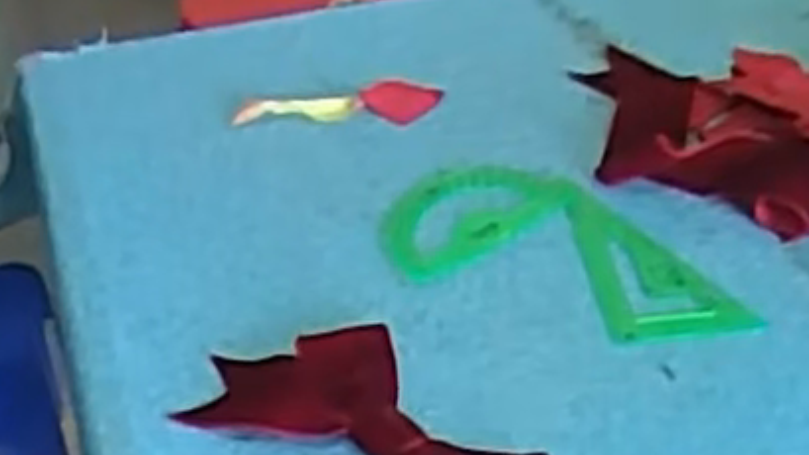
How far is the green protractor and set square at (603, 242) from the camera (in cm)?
61.8
